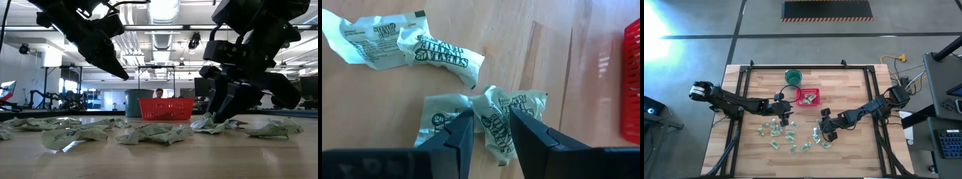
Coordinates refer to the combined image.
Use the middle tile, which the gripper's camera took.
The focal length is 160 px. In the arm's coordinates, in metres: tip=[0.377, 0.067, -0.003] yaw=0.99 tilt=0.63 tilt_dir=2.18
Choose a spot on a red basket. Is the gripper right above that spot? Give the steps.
Red basket: at (632, 84)
Spot straight below the gripper: (495, 116)
Offset right in the picture ≈ 0.142 m
Offset up in the picture ≈ 0.032 m
Picture right, in the arm's axes = (cos(yaw), sin(yaw)) = (cos(0.99), sin(0.99)) = (0.549, 0.836)
Picture up, in the arm's axes = (-sin(yaw), cos(yaw)) = (-0.836, 0.549)
Move = offset right × picture right + offset up × picture up = 0.142 × (0.549, 0.836) + 0.032 × (-0.836, 0.549) = (0.051, 0.136) m
Target = tip + move = (0.377, 0.067) + (0.051, 0.136) = (0.428, 0.203) m
Length of the move = √(0.051² + 0.136²) = 0.145 m
Lined up (within 0.02 m)? 0.145 ≥ 0.02, so no
